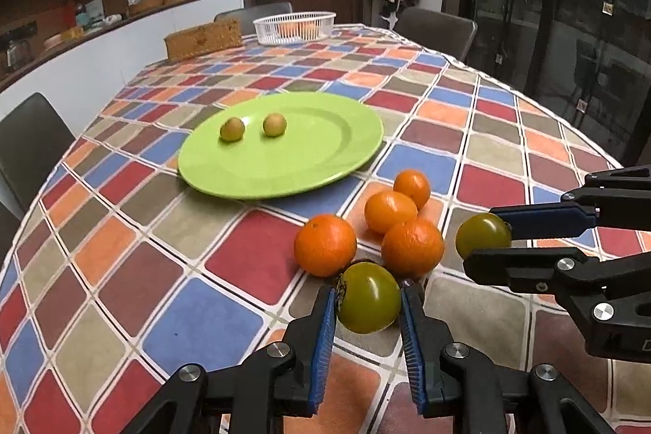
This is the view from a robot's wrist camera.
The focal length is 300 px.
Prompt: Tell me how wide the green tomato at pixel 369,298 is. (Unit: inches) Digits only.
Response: 1.0

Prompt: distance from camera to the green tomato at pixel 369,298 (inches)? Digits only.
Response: 4.3

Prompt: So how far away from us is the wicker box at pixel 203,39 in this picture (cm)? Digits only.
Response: 70.3

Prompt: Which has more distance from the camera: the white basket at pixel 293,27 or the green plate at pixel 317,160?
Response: white basket

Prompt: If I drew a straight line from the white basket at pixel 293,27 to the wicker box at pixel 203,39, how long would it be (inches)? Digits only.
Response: 12.2

